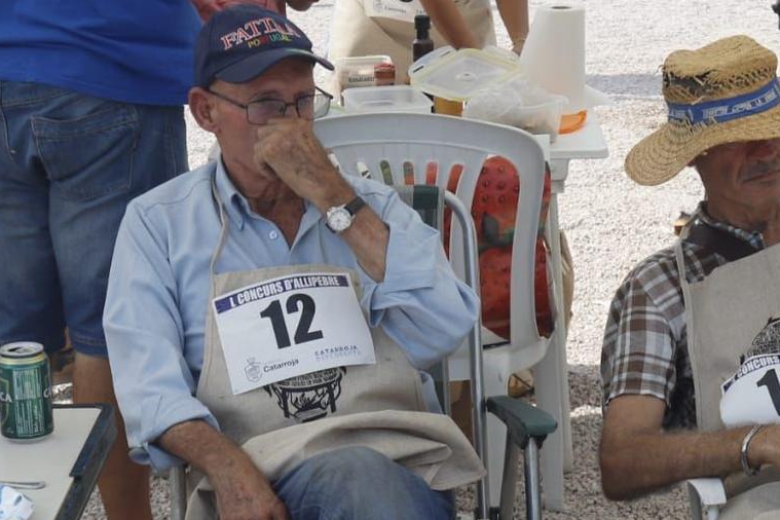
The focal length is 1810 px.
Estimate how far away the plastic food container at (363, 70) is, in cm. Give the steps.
Opposite edges: (335, 74), (396, 69)
True span ≈ 15.6 cm
Apparent span = √((396 − 335)² + (74 − 69)²) = 61 px
Depth = focal length × true span ÷ apparent span = 1810 × 15.6 ÷ 61 = 462.9 cm
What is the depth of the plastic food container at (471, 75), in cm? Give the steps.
Opposite edges: (409, 75), (518, 72)
True span ≈ 27.4 cm
Apparent span = √((518 − 409)² + (75 − 72)²) = 109 px
Depth = focal length × true span ÷ apparent span = 1810 × 27.4 ÷ 109 = 455.0 cm
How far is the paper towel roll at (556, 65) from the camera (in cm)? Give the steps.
Opposite edges: (553, 5), (563, 113)
True span ≈ 27.9 cm
Apparent span = √((563 − 553)² + (113 − 5)²) = 108 px
Depth = focal length × true span ÷ apparent span = 1810 × 27.9 ÷ 108 = 467.6 cm
